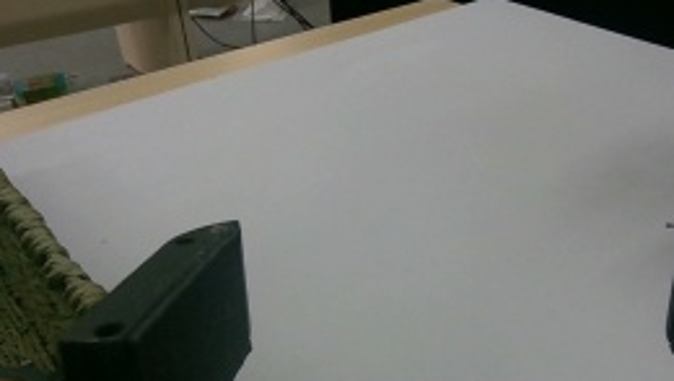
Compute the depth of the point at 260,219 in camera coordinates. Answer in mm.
About 340 mm
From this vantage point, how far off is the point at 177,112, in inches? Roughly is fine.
About 18 in
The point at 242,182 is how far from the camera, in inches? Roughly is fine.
About 15 in
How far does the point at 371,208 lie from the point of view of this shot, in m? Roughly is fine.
About 0.34 m
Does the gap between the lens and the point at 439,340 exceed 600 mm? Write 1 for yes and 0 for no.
0
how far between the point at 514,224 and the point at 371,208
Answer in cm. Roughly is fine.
About 9 cm
